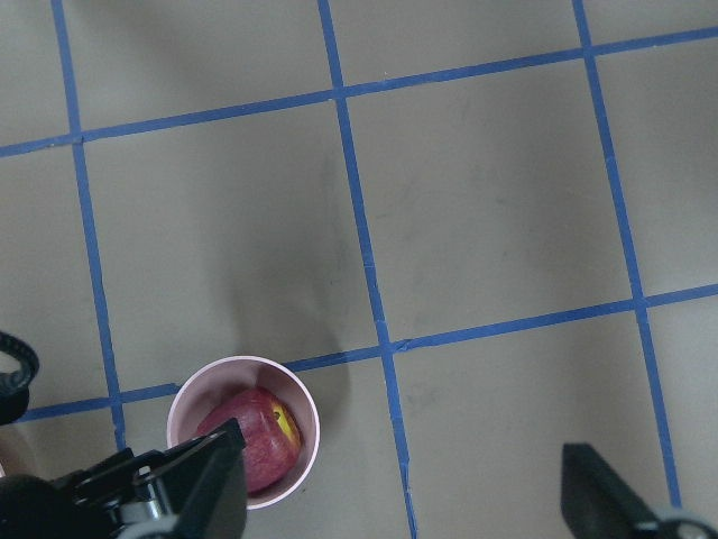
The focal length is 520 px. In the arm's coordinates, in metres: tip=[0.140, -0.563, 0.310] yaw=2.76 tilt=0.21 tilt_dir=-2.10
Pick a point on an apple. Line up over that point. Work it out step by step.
Apple: at (273, 437)
Spot straight below the gripper: (369, 373)
Offset right in the image ~ -0.077 m
Offset up in the image ~ -0.043 m
Image right, in the arm's axes = (cos(yaw), sin(yaw)) = (cos(2.76), sin(2.76)) = (-0.928, 0.372)
Image up, in the arm's axes = (-sin(yaw), cos(yaw)) = (-0.372, -0.928)
Move = offset right * image right + offset up * image up = -0.077 * (-0.928, 0.372) + (-0.043) * (-0.372, -0.928) = (0.087, 0.011) m
New position = tip + move = (0.140, -0.563) + (0.087, 0.011) = (0.227, -0.552) m
Distance to move = sqrt(0.087**2 + 0.011**2) = 0.088 m
Lined up before moving (within 0.02 m)? 0.088 >= 0.02, so no
